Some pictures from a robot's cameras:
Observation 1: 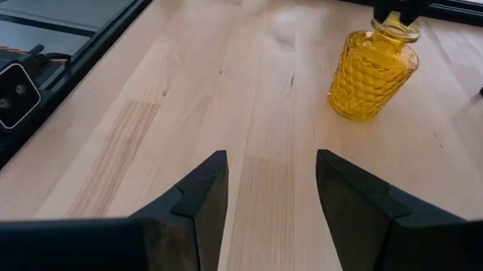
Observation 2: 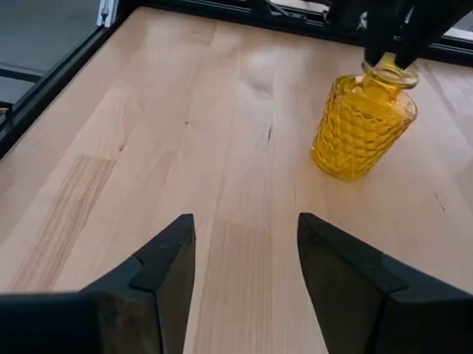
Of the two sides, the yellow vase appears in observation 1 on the right.
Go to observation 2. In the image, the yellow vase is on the right.
